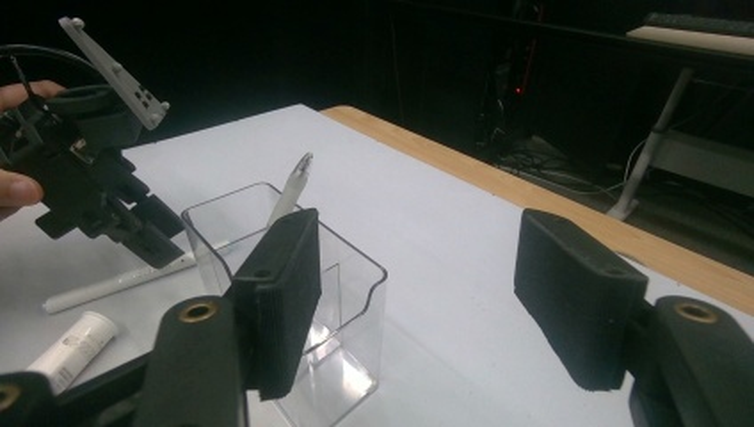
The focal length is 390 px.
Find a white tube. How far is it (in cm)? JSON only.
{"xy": [70, 354], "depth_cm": 24.5}
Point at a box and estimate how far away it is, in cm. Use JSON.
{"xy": [226, 221], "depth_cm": 26.2}
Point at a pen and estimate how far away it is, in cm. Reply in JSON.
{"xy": [299, 175], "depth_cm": 23.8}
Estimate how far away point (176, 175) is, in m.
0.472
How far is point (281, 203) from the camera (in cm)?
24.5
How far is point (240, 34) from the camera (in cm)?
102.8
